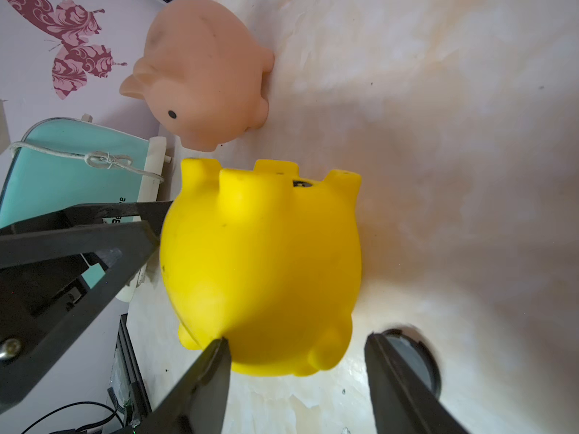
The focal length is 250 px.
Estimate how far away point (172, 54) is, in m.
0.19
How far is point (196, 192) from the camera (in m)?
0.10
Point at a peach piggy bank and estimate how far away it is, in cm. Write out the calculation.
Pixel: (200, 69)
Edges: (163, 125), (245, 27)
Apparent size = sqrt((245 - 163)^2 + (125 - 27)^2) = 128 px
Physical size ≈ 11.0 cm
Distance = focal length * physical size / apparent size = 250 * 11.0 / 128 = 21.5 cm
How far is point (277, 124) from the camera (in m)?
0.24
